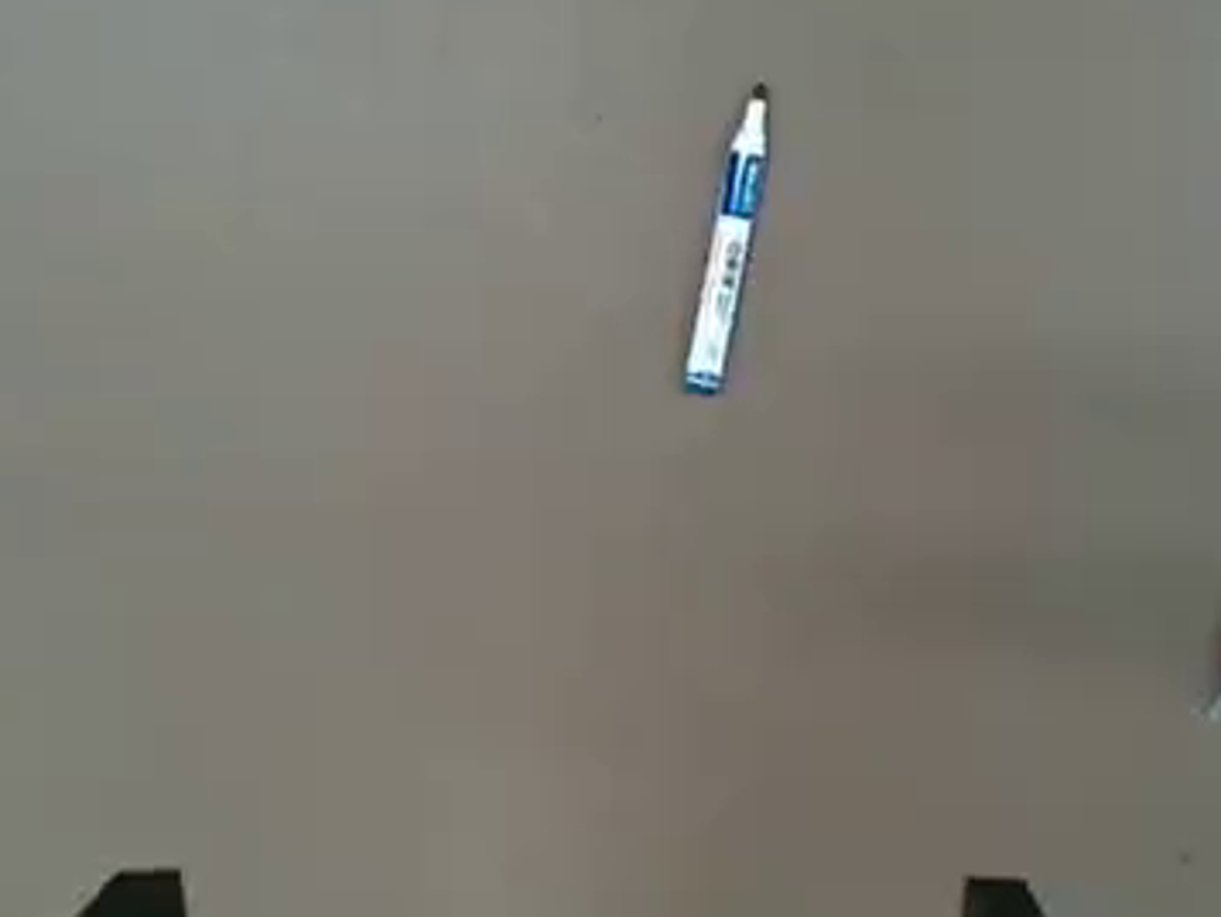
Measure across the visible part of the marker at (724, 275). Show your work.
True size ≈ 13.7 cm
Edge pixels: (700, 393), (763, 88)
Size in the image = √((763 − 700)² + (393 − 88)²) = 311 px
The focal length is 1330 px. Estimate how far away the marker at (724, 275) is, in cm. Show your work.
Depth = focal length × true size ÷ size in the image = 1330 × 13.7 ÷ 311 = 58.6 cm
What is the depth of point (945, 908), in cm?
65.4
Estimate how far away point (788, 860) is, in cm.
65.3
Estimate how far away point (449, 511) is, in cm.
62.7
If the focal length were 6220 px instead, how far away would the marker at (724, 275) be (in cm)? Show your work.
Depth = focal length × true size ÷ size in the image = 6220 × 13.7 ÷ 311 = 274.0 cm
